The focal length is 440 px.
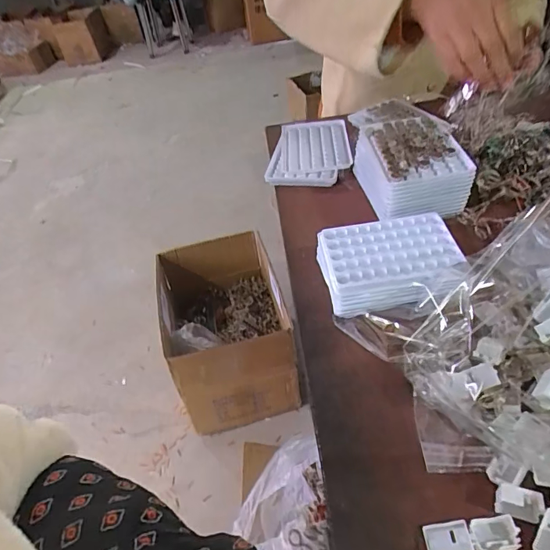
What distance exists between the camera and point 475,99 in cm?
51.9

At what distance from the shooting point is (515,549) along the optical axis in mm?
273

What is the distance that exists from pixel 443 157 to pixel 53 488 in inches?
18.23

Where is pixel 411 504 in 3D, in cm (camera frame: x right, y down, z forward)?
(9.3, 15.6, 30.0)

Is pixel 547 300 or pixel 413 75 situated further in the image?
pixel 413 75

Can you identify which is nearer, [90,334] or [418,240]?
[418,240]

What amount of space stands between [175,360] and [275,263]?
2.343 ft

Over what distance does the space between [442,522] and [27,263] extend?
1.846 m

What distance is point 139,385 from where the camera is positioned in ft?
4.136

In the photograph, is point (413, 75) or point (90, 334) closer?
point (413, 75)

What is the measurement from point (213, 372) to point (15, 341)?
0.891m

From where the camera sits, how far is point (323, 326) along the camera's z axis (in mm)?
408

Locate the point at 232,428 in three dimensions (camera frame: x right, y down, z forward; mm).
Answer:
(-107, 385, 1115)

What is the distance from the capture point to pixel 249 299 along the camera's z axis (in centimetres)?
124.0

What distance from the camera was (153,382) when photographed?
1239 mm

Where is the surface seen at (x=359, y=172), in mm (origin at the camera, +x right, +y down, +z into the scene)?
(106, -128, 554)

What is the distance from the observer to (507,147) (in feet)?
1.709

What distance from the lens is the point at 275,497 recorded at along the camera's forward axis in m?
0.732

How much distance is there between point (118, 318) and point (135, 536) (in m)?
1.272

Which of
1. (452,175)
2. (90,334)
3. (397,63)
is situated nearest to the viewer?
(452,175)

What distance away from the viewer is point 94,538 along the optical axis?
245 millimetres

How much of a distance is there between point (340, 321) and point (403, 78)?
22.96 inches

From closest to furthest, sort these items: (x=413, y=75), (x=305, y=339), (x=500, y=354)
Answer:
(x=500, y=354), (x=305, y=339), (x=413, y=75)
